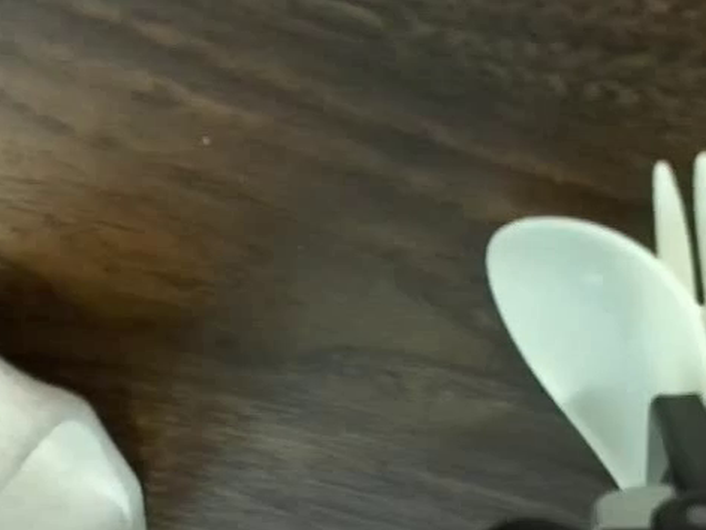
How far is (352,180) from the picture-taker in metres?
0.18

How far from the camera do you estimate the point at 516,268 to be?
6.84 inches

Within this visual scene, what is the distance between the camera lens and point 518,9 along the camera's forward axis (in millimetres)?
156

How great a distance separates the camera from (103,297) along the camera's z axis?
7.93 inches

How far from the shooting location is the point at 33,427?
182mm

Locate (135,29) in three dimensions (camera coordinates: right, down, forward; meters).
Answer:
(-0.032, -0.035, 0.175)

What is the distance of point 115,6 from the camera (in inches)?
6.84

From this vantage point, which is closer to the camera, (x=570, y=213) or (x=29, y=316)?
(x=570, y=213)

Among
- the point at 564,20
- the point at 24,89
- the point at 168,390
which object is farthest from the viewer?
the point at 168,390

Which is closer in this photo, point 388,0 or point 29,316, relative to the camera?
point 388,0

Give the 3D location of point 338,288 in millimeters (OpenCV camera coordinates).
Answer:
(-2, 4, 187)

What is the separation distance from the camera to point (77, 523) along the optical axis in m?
0.20

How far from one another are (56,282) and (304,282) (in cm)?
4.6

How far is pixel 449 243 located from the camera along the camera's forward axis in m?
0.18

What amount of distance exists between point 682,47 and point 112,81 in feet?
0.29

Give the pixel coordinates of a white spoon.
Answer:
(596, 333)

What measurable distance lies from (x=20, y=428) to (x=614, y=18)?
0.362ft

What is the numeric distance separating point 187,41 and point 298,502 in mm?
90
